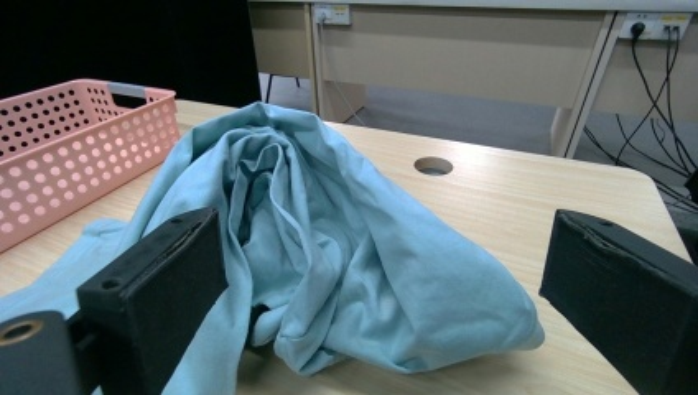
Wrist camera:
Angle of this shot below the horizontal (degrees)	34
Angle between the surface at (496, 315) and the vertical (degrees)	38
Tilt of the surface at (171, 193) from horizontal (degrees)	35
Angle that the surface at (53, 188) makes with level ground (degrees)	87
